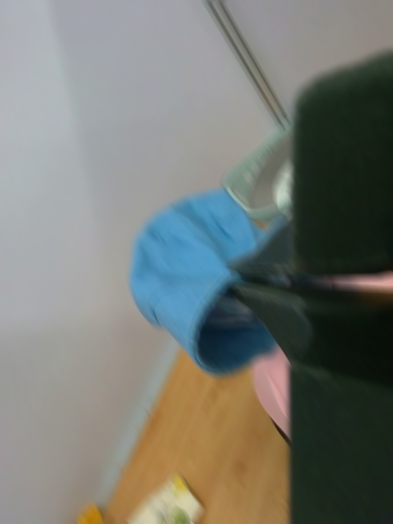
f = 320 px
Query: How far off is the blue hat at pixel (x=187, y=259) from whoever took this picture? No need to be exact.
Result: 19cm
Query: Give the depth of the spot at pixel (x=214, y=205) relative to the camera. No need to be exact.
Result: 21cm
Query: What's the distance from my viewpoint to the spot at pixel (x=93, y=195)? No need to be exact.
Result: 60cm
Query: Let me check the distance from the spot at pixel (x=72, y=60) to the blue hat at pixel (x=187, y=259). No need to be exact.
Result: 56cm
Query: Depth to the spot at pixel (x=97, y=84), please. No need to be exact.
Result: 59cm
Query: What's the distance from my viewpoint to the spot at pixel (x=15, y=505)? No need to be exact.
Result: 54cm
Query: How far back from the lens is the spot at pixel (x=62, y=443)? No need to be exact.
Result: 59cm
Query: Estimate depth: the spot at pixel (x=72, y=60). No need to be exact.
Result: 56cm
